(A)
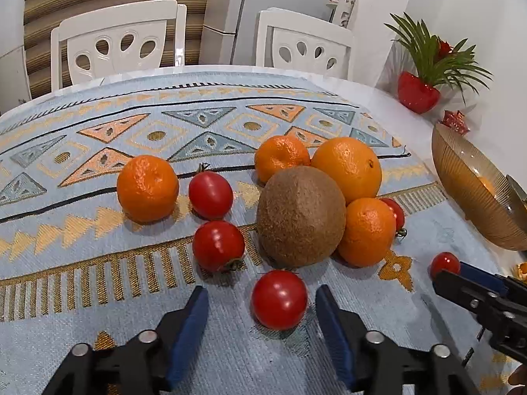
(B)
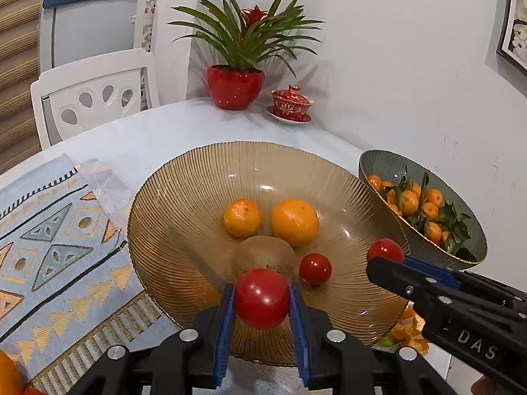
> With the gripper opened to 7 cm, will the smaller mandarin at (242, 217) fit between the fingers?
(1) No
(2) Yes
2
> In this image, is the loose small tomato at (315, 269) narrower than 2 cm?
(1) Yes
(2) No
2
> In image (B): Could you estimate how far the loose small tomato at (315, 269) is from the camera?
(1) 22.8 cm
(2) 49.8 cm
1
